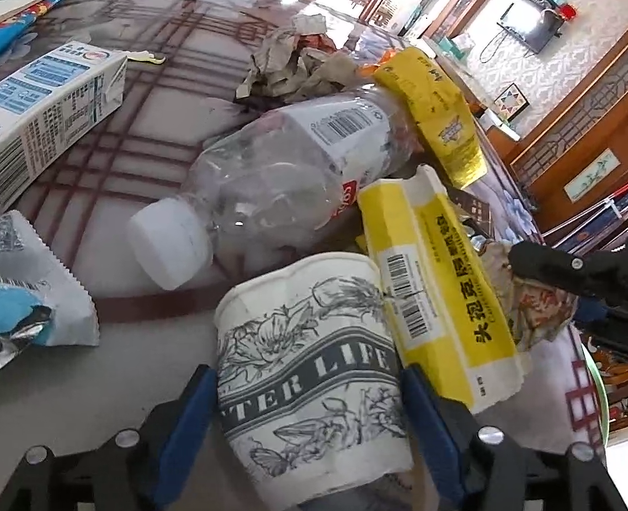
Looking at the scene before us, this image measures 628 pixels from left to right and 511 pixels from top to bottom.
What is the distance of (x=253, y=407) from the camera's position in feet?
0.33

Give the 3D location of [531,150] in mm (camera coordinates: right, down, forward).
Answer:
(1684, -849, 2165)

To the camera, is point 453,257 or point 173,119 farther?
point 173,119

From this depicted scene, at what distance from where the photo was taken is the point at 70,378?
0.313ft

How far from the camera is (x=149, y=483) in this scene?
0.191ft

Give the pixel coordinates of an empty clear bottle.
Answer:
[280, 179]

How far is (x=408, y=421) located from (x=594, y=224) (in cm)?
252.7

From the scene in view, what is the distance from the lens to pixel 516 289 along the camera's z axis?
0.15 meters

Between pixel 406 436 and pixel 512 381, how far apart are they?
67 millimetres

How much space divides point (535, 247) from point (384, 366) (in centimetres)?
10.3

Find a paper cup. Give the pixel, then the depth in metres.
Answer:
[313,378], 0.100 metres

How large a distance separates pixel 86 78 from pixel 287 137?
0.373ft

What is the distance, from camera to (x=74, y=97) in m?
0.13

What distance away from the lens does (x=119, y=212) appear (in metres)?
0.14

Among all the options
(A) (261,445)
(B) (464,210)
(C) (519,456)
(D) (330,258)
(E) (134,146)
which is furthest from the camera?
(B) (464,210)

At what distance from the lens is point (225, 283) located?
0.480 ft

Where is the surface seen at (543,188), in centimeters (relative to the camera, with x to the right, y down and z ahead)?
(168.6, -53.1, 206.5)

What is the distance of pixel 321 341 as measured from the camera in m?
0.11

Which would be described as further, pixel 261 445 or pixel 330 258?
pixel 330 258
